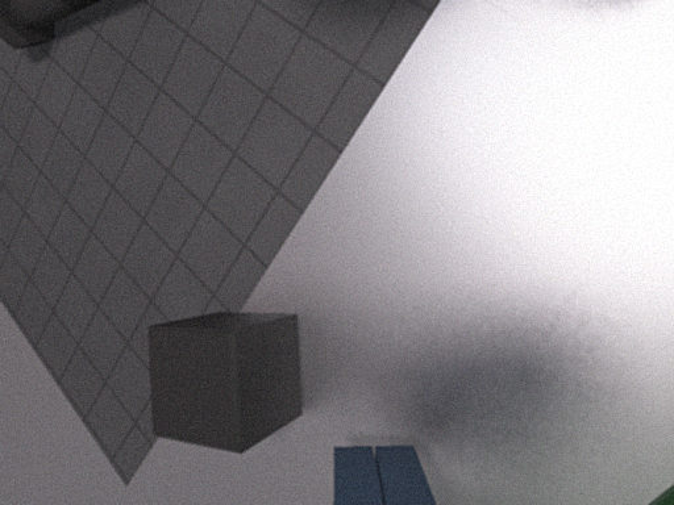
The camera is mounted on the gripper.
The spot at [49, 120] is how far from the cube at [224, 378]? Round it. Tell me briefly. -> It's about 18 centimetres.
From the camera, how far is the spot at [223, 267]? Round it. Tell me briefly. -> About 18 centimetres.
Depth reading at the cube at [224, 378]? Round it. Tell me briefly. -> Depth: 13 centimetres.
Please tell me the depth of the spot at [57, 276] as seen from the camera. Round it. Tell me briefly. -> Close to 23 centimetres.
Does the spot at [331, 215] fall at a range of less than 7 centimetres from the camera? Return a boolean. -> False
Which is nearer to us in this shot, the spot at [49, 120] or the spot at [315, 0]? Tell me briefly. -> Should be the spot at [315, 0].
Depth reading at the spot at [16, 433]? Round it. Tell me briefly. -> 25 centimetres, roughly.
